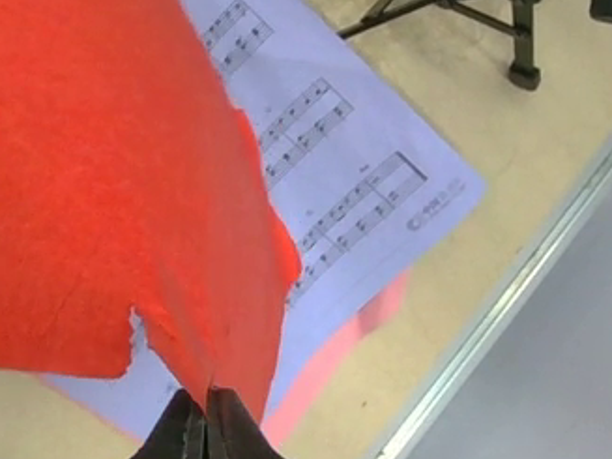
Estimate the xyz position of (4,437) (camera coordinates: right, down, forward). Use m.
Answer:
(-0.141, 0.097, 0.370)

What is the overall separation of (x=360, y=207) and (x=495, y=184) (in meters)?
0.106

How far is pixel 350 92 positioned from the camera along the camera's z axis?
0.372 meters

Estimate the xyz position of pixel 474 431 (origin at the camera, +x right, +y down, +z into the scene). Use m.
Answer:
(0.097, 0.119, 0.496)

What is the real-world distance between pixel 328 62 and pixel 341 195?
0.067 m

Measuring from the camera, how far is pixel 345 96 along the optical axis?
37.3 centimetres

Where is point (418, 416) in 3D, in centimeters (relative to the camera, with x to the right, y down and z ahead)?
(6.4, 10.9, 48.7)

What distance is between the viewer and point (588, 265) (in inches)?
20.58

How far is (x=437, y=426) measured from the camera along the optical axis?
502 mm

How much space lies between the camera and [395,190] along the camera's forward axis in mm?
399

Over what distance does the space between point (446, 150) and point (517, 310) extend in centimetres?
16.1

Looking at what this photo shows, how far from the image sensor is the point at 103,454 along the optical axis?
1.295 ft

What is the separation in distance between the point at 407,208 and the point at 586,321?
16.5 centimetres

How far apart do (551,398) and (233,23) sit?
0.936ft

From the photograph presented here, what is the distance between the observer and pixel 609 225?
1.740ft

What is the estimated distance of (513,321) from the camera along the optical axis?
0.529 metres

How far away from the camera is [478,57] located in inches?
17.66

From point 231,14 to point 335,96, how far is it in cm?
6.1

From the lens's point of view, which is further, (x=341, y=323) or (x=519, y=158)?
(x=519, y=158)
